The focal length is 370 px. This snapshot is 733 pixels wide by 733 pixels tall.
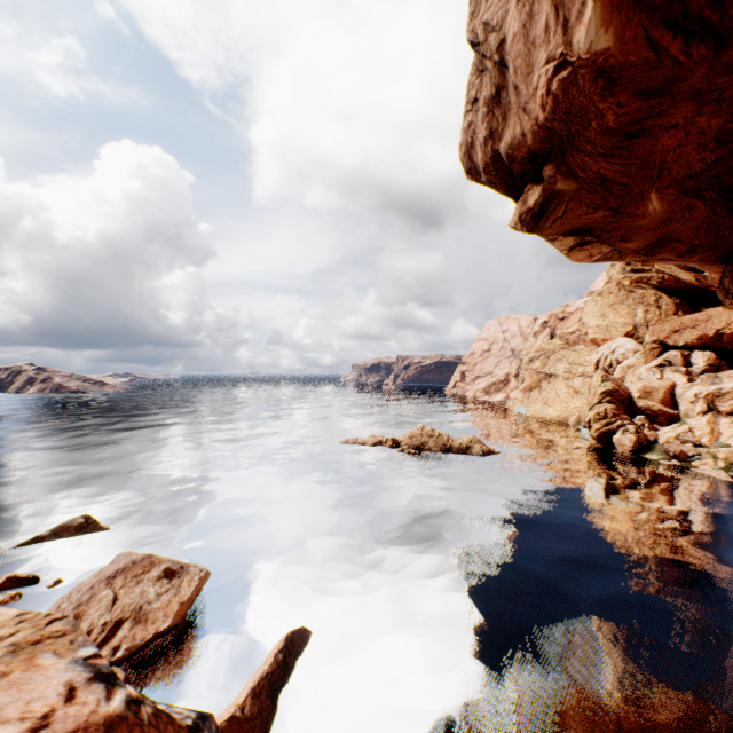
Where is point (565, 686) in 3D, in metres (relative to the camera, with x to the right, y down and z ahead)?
(5.66, 9.12, 10.45)

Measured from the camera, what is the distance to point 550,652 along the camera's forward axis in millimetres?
11719

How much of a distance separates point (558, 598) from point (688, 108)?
19.8m

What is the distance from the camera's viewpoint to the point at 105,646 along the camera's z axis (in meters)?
10.9

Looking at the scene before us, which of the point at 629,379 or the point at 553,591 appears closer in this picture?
the point at 553,591

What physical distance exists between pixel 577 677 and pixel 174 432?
2044 inches

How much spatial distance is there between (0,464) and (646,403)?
6638 cm

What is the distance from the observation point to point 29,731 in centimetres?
271

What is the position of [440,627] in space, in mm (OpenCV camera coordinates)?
(2594, 9148, 12867)

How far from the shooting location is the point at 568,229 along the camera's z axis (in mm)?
21766

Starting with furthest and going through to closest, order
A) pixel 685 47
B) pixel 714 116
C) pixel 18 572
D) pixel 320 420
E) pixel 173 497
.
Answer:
1. pixel 320 420
2. pixel 173 497
3. pixel 18 572
4. pixel 714 116
5. pixel 685 47

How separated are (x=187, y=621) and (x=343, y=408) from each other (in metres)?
66.8

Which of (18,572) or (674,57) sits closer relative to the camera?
(674,57)

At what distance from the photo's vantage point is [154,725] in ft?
10.7

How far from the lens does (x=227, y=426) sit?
5578 centimetres

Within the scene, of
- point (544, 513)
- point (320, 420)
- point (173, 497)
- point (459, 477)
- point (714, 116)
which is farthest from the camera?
point (320, 420)

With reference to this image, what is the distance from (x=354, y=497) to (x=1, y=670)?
23559 millimetres

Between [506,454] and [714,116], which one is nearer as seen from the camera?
[714,116]

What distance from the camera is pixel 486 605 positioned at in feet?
46.0

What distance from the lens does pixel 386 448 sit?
4103 centimetres

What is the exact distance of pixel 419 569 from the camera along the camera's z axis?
1650 centimetres

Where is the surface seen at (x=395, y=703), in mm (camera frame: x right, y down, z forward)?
(791, 9138, 9930)

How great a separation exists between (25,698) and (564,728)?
1186 cm
